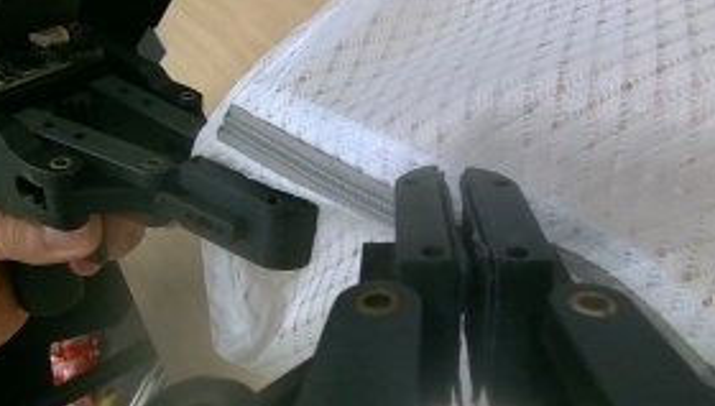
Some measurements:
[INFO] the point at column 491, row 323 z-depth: 2.9 in
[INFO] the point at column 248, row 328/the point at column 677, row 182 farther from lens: The point at column 248, row 328
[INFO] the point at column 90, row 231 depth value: 6.0 in
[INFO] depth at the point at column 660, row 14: 5.7 in
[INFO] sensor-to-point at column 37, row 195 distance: 5.6 in
